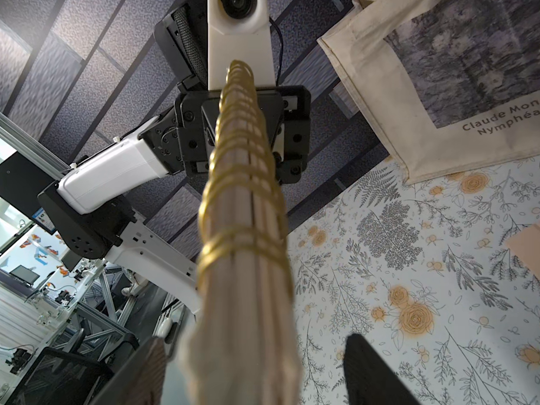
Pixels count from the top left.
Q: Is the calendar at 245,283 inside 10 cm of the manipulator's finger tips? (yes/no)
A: Yes.
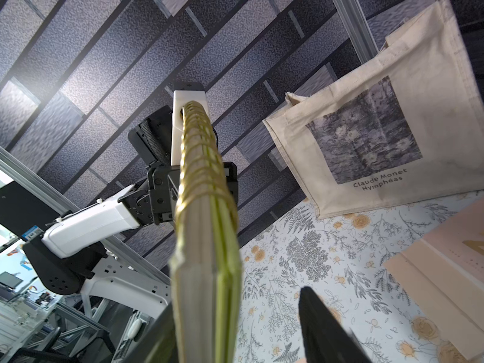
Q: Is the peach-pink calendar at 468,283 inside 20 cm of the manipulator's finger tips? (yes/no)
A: No.
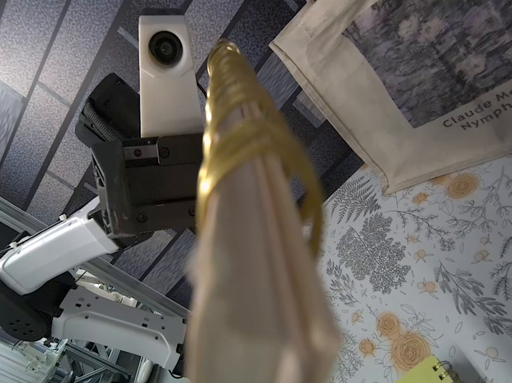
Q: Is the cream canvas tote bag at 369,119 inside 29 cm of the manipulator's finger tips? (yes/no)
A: No.
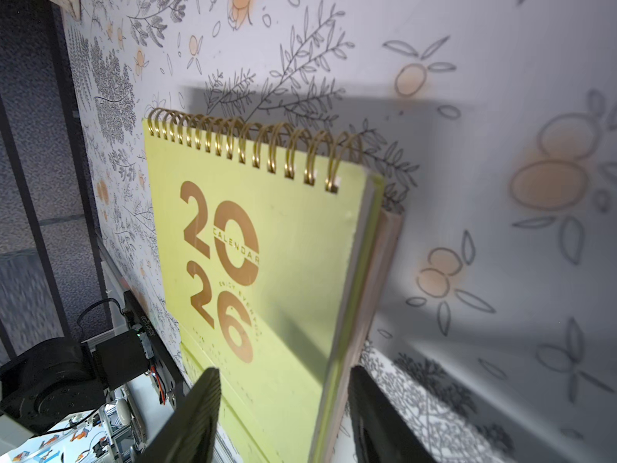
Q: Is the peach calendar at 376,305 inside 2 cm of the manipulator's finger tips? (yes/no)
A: No.
